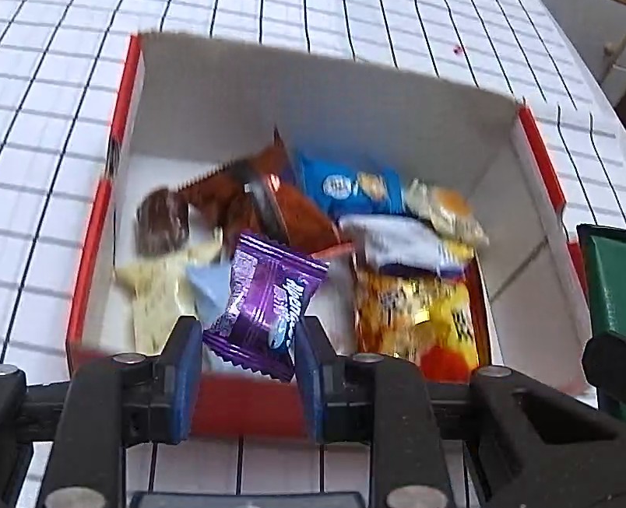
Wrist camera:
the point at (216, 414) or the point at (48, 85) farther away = point at (48, 85)
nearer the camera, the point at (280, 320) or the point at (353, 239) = point at (280, 320)
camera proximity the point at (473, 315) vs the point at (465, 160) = point at (473, 315)
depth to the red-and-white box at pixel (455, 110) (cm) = 40
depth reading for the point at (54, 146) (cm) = 39
